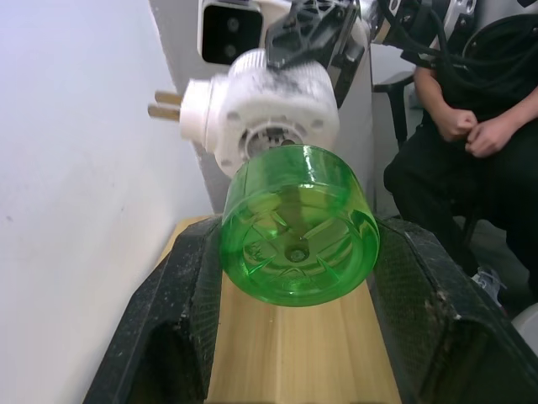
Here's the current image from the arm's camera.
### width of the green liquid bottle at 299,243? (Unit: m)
Roughly 0.039 m.

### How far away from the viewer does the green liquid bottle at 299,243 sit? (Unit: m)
Roughly 0.091 m.

